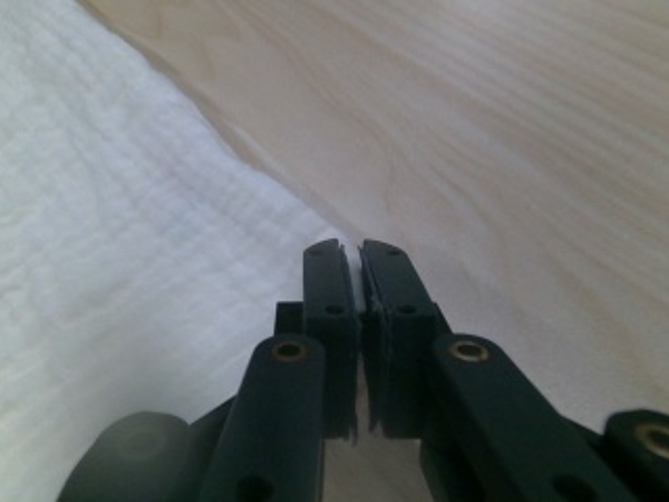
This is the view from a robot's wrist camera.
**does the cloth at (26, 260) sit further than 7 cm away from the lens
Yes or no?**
yes

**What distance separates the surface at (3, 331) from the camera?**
11.2 cm

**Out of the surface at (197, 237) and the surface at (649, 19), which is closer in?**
the surface at (197, 237)

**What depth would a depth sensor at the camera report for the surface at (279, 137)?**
15.2 cm

